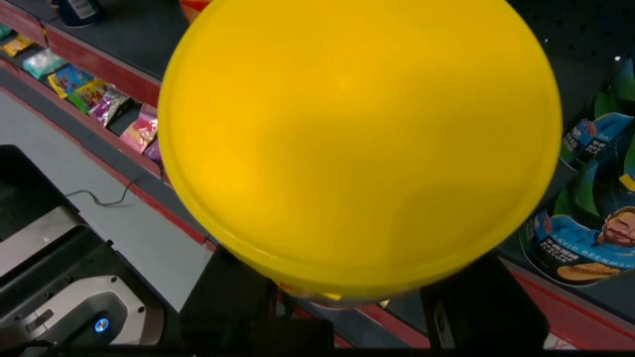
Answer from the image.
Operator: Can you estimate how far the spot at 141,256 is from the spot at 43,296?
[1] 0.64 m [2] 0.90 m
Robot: 2
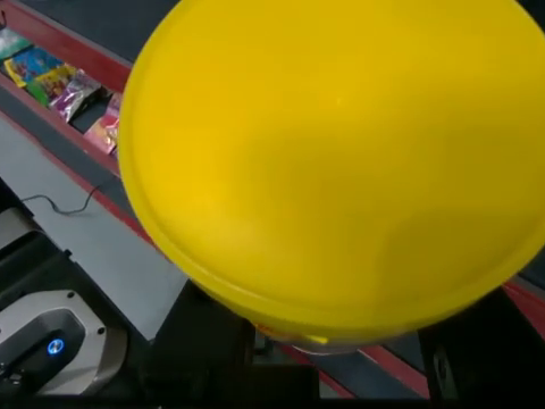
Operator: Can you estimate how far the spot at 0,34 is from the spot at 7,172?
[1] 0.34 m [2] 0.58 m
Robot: 2
